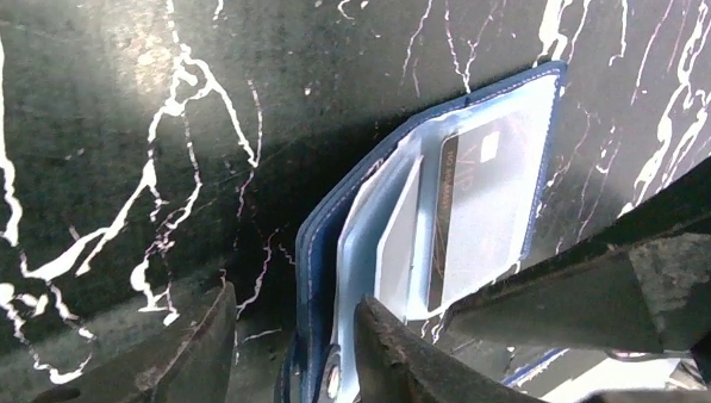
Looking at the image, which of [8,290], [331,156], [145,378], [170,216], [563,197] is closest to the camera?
[145,378]

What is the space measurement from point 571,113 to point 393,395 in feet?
0.686

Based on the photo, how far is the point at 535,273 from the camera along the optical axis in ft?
0.497

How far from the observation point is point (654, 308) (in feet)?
0.505

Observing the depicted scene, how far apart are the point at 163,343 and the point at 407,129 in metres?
0.114

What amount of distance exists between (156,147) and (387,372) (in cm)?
8.4

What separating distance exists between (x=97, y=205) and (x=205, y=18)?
55 millimetres

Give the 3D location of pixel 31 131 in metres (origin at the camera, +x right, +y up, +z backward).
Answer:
(-0.073, 0.016, -0.110)

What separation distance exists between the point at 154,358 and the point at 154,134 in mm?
64

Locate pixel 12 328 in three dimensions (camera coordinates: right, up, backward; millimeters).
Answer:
(-92, -34, -126)

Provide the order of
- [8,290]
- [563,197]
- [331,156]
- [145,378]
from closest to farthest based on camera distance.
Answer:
[145,378] < [8,290] < [331,156] < [563,197]

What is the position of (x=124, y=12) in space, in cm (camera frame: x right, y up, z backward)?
(-5.2, 4.2, -11.3)

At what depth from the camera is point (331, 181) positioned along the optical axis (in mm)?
176

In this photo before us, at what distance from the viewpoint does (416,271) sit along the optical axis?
0.211 metres

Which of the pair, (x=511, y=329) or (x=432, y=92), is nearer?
(x=511, y=329)

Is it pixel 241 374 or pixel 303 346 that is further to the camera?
pixel 241 374

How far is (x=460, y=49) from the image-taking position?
187 millimetres

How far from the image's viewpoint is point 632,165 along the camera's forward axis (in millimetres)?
327

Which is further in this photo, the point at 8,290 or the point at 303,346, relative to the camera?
the point at 303,346

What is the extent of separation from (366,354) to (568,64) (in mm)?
178

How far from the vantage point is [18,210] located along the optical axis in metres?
0.115

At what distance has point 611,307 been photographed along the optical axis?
0.153 metres

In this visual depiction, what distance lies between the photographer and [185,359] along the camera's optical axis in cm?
8.5
